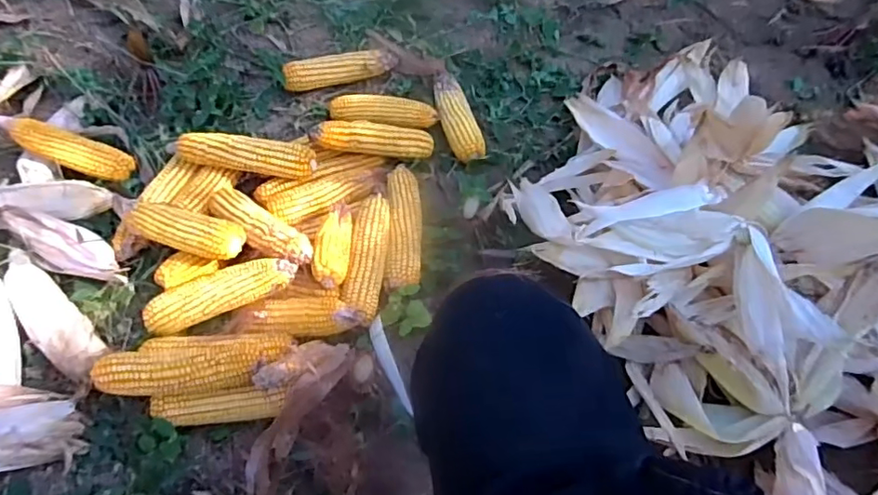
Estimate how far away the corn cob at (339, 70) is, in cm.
104.0
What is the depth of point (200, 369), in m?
0.66
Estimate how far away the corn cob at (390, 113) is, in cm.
97.8
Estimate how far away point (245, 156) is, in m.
0.83
